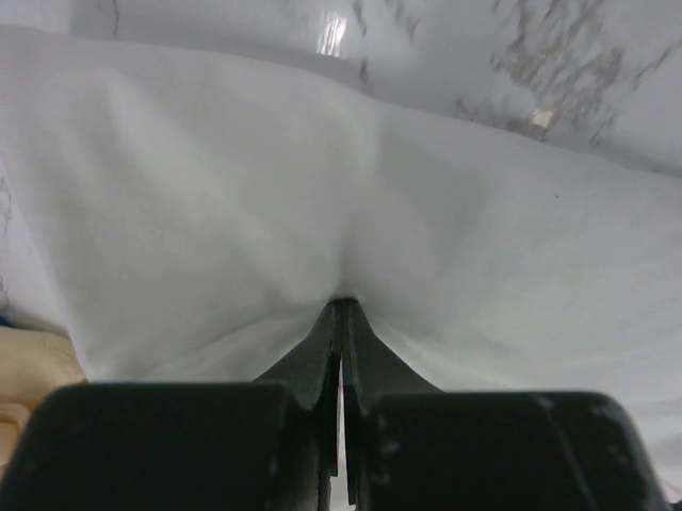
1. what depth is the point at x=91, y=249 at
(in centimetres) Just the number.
15.9
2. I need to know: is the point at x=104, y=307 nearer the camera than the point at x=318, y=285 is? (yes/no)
no
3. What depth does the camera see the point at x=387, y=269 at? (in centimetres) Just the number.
14.0
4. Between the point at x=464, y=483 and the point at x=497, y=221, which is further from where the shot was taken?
point at x=497, y=221
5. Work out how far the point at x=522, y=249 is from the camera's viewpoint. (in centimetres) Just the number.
12.7
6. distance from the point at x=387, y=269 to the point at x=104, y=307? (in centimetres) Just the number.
12.0
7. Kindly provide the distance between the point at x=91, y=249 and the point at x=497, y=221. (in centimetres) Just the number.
14.7
